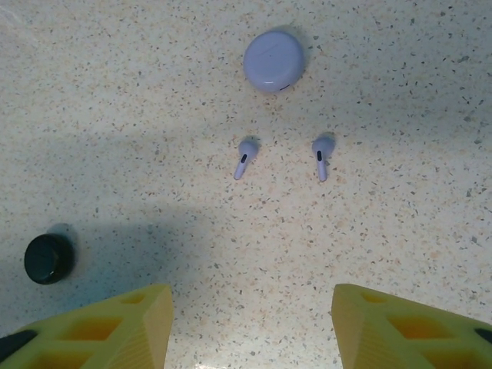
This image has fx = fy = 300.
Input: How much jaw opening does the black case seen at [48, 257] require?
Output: Around 0.046m, I'd say.
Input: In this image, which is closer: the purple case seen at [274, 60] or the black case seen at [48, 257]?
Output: It looks like the purple case is nearer.
